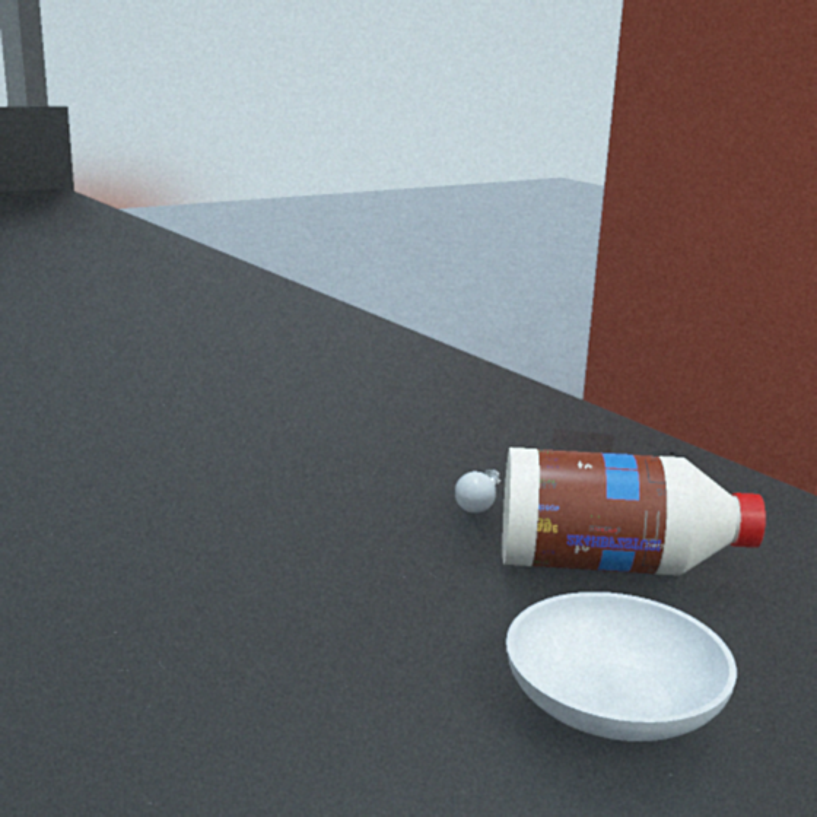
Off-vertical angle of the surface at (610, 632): 50°
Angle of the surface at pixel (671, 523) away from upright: 19°
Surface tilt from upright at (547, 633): 43°
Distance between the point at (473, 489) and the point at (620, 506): 11.3 cm
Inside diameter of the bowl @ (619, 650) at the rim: 9.5 cm
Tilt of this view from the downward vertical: 70°
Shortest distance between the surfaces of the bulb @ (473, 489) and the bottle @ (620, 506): 2.1 cm
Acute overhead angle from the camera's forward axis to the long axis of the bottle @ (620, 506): 87°
